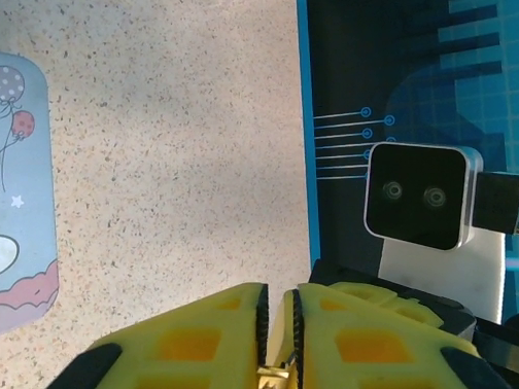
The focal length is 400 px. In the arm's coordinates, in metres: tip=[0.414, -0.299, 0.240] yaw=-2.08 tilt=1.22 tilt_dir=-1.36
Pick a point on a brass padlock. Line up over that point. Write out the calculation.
Brass padlock: at (275, 384)
Spot straight below the gripper: left of the image
Gap right in the image ~ 0.002 m
Gap up in the image ~ -0.018 m
Image right, in the arm's axes = (cos(yaw), sin(yaw)) = (cos(-2.08), sin(-2.08)) = (-0.487, -0.873)
Image up, in the arm's axes = (-sin(yaw), cos(yaw)) = (0.873, -0.487)
Move = gap right * image right + gap up * image up = 0.002 * (-0.487, -0.873) + (-0.018) * (0.873, -0.487) = (-0.017, 0.007) m
New position = tip + move = (0.414, -0.299) + (-0.017, 0.007) = (0.397, -0.292) m
Length of the move = sqrt((-0.017)**2 + 0.007**2) = 0.018 m
Lined up before moving (within 0.02 m)? 0.018 < 0.02, so yes
